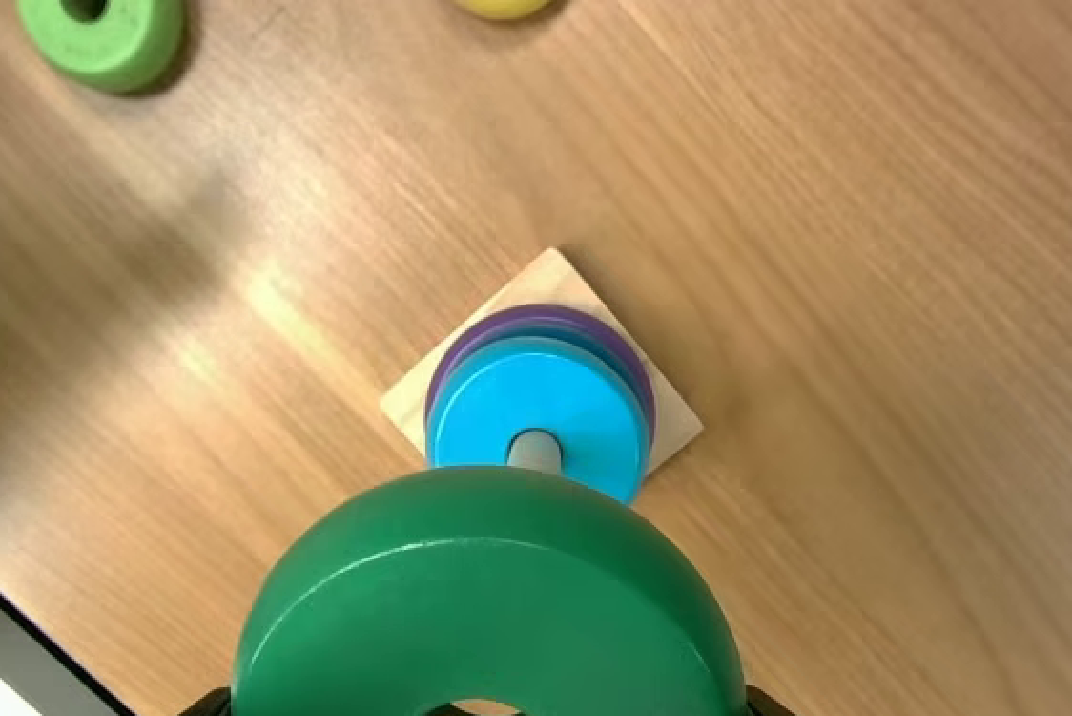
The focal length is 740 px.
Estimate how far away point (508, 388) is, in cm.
20.4
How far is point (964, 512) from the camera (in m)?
0.281
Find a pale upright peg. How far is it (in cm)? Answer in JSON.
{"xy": [535, 451], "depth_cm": 19.3}
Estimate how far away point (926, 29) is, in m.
0.242
